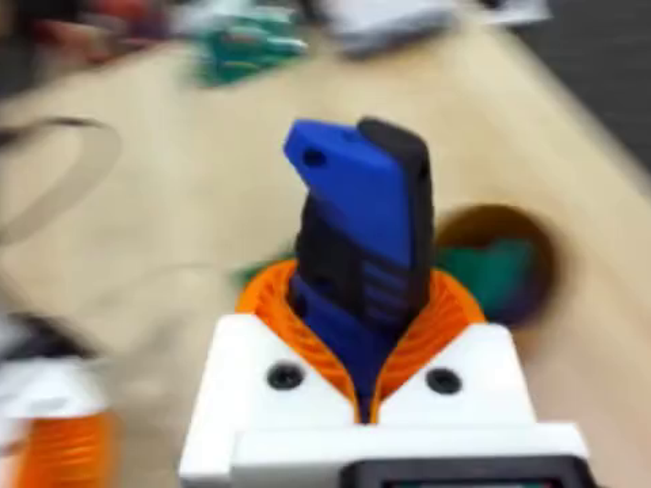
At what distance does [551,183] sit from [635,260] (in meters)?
0.13

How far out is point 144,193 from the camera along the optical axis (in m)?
0.67

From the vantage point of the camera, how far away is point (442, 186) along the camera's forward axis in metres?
0.61

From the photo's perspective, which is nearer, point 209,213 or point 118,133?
point 209,213

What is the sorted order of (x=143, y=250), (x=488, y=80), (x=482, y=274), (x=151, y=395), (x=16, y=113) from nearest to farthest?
1. (x=482, y=274)
2. (x=151, y=395)
3. (x=143, y=250)
4. (x=488, y=80)
5. (x=16, y=113)

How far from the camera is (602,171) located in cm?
59.1

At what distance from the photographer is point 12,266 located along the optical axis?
640 millimetres

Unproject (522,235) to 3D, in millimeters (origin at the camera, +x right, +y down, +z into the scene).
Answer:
(194, -9, 480)

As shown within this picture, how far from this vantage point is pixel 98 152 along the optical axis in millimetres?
726

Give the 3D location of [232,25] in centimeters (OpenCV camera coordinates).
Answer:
(-15.7, -37.3, 84.7)

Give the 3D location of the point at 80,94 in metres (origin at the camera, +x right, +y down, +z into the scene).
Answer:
(-0.390, -0.240, 0.809)

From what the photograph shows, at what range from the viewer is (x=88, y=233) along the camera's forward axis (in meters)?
0.65

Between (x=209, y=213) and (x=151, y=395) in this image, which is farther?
(x=209, y=213)

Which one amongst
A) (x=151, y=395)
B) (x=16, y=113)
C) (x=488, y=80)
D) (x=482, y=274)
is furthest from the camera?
(x=16, y=113)

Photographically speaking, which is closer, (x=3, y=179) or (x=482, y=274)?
(x=482, y=274)

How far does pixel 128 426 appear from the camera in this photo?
0.51 m

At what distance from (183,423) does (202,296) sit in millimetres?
141

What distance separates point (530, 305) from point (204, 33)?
0.70 m

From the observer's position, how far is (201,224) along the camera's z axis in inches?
24.93

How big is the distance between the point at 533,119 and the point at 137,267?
1.776 ft

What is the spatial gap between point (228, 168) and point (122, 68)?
316 mm

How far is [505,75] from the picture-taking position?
0.70m

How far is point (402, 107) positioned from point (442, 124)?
0.06 meters
